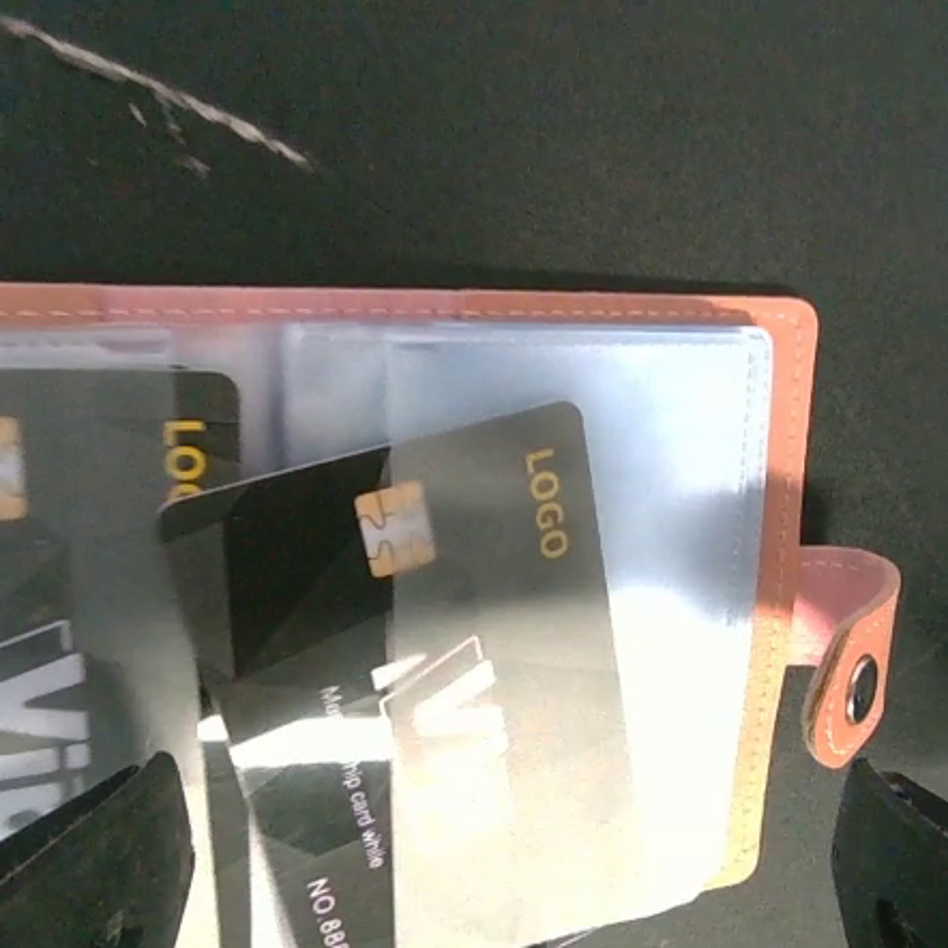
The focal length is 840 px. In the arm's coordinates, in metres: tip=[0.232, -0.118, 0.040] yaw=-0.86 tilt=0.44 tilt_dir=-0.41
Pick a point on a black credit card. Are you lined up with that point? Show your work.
Black credit card: pixel (400, 612)
Going straight down, the gripper lands at: (449, 720)
Error right in the picture: about -0.005 m
Error up in the picture: about 0.017 m
Picture right, in the arm's axes = (cos(yaw), sin(yaw)) = (cos(-0.86), sin(-0.86)) = (0.652, -0.758)
Picture up, in the arm's axes = (-sin(yaw), cos(yaw)) = (0.758, 0.652)
Move = error right * picture right + error up * picture up = -0.005 * (0.652, -0.758) + 0.017 * (0.758, 0.652) = (0.010, 0.015) m
Target = tip + move = (0.232, -0.118) + (0.010, 0.015) = (0.242, -0.103) m
Length of the move = sqrt(0.010^2 + 0.015^2) = 0.018 m
Lined up (within 0.02 m)? 0.018 < 0.02, so yes
